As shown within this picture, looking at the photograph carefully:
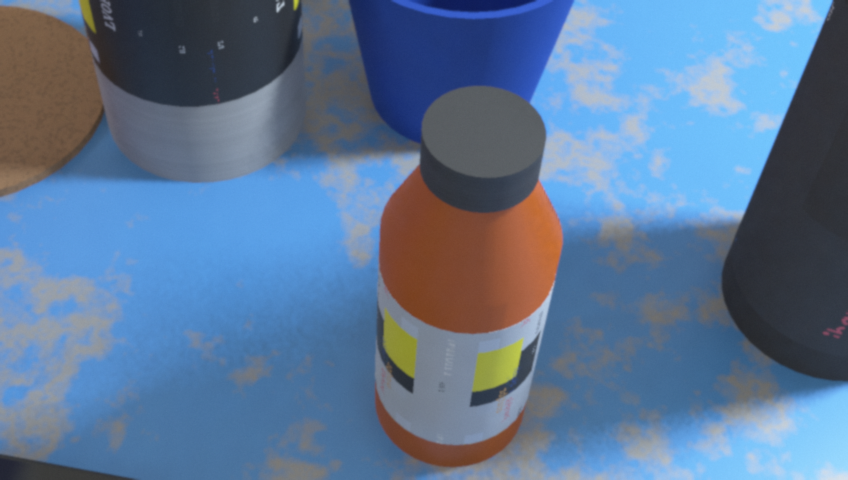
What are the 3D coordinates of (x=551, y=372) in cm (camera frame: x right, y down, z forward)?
(4.2, 4.4, 39.1)

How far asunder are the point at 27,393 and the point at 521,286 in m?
0.17

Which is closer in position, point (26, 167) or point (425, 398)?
point (425, 398)

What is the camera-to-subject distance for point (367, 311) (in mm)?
402

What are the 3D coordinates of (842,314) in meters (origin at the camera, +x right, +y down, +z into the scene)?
(0.130, 0.023, 0.366)

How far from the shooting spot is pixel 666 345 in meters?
0.40

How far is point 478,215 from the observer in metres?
0.29

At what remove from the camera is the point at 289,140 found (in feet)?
1.46

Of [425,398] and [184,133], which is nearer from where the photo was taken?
[425,398]

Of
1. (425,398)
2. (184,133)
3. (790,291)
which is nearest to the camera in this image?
(425,398)

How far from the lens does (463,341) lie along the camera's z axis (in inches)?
12.23

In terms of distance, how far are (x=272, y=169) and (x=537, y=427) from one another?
141mm

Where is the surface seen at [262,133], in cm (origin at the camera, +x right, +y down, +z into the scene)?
(-5.8, -3.9, 42.6)

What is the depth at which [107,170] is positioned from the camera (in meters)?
0.43

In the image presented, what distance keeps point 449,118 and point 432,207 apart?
0.074ft

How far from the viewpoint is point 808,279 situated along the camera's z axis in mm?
363

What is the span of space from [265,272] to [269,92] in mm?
63

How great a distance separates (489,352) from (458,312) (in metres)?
0.02

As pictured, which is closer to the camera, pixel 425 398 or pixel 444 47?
pixel 425 398

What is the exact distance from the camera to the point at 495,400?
1.114 ft

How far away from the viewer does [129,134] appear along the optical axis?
1.394ft

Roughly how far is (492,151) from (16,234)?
212 millimetres

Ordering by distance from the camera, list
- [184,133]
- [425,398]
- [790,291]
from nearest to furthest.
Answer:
1. [425,398]
2. [790,291]
3. [184,133]
